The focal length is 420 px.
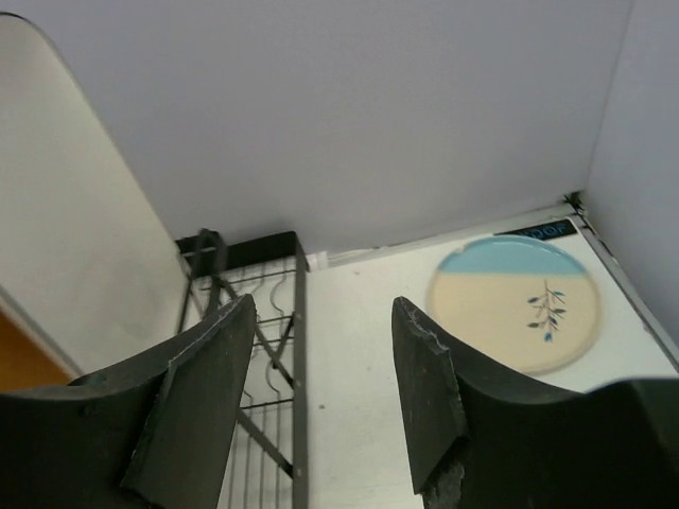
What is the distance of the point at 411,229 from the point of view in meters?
0.664

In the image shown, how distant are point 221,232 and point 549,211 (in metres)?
0.511

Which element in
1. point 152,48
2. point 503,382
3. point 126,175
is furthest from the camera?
point 152,48

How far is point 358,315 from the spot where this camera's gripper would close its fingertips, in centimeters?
43.5

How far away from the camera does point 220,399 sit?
10.7 centimetres

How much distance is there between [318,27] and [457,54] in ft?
0.524

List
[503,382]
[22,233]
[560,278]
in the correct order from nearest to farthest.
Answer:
[503,382], [22,233], [560,278]

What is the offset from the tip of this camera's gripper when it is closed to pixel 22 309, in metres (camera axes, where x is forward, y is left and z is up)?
(0.051, 0.148, -0.007)

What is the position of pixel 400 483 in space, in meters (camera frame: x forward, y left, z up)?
(0.430, -0.063, -0.232)

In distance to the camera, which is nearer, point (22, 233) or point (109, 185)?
point (22, 233)

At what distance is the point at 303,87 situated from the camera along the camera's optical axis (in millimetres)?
482

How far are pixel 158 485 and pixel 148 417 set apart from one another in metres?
0.015

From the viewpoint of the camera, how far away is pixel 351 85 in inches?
19.06

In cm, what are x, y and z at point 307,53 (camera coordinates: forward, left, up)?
(45.3, 3.6, 22.8)

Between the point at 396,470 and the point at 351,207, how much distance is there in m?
0.355

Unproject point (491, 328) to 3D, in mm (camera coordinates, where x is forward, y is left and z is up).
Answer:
(510, -187, -83)

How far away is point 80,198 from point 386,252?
1.531 feet

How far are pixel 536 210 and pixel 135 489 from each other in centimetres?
68.9

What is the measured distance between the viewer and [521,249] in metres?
0.578

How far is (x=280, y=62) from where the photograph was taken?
45.8cm

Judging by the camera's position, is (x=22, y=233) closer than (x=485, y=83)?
Yes

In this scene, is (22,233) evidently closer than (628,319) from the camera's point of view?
Yes

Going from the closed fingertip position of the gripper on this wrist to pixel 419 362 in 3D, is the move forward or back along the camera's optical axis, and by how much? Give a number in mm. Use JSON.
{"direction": "back", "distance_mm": 47}

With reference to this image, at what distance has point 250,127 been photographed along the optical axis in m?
0.514

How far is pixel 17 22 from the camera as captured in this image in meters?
0.245

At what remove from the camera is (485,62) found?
47.5 cm

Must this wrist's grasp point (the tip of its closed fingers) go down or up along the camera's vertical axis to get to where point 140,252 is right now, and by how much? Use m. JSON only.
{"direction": "up", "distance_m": 0.022}
